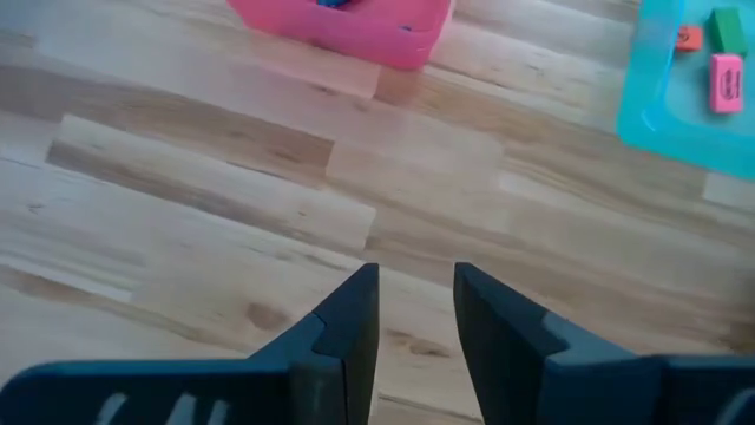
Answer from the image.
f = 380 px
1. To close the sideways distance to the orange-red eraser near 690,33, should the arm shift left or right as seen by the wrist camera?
right
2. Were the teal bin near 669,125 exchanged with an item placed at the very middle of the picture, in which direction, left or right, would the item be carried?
right
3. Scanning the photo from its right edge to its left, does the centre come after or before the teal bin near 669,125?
after
